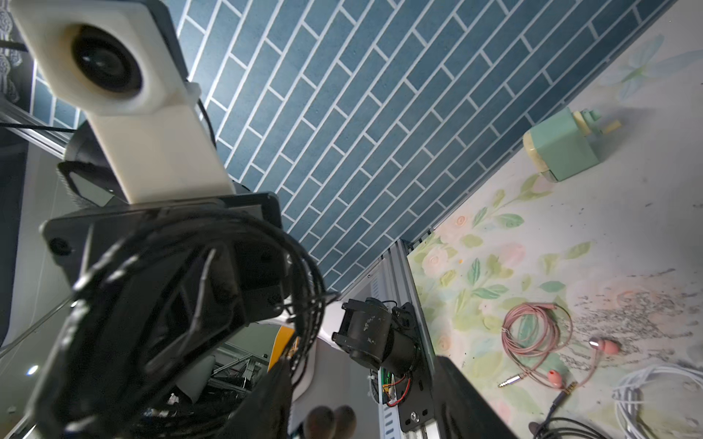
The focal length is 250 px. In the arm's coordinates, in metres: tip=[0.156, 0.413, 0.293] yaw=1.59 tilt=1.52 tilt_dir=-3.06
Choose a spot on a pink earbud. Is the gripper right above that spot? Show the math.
Pink earbud: at (604, 345)
Spot straight below the gripper: below the picture
Offset right in the picture ≈ 0.064 m
Offset up in the picture ≈ 0.106 m
Picture right, in the arm's axes = (cos(yaw), sin(yaw)) = (cos(1.59), sin(1.59)) = (-0.019, 1.000)
Picture up, in the arm's axes = (-sin(yaw), cos(yaw)) = (-1.000, -0.019)
Move = offset right · picture right + offset up · picture up = 0.064 · (-0.019, 1.000) + 0.106 · (-1.000, -0.019) = (-0.107, 0.062) m
Target = tip + move = (0.156, 0.413) + (-0.107, 0.062) = (0.049, 0.475) m
Length of the move = √((-0.107)² + 0.062²) = 0.124 m
Lined up (within 0.02 m)? 0.124 ≥ 0.02, so no
